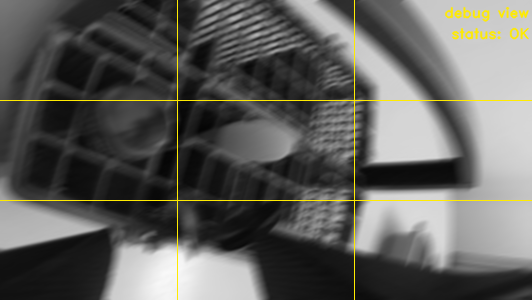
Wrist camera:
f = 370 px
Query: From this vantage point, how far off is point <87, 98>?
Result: 122 millimetres
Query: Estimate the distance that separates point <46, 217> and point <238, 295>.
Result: 196 millimetres
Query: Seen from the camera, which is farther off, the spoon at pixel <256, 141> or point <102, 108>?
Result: The spoon at pixel <256, 141>
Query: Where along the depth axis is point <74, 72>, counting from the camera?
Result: 123 millimetres
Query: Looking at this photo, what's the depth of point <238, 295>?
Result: 336 millimetres
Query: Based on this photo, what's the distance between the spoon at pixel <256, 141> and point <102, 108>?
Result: 65 millimetres
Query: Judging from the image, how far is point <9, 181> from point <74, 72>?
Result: 48 millimetres
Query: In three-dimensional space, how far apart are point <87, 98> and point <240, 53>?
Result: 77 millimetres
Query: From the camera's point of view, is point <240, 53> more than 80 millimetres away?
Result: Yes
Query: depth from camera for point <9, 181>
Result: 102 millimetres
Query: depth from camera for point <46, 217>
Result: 212 millimetres
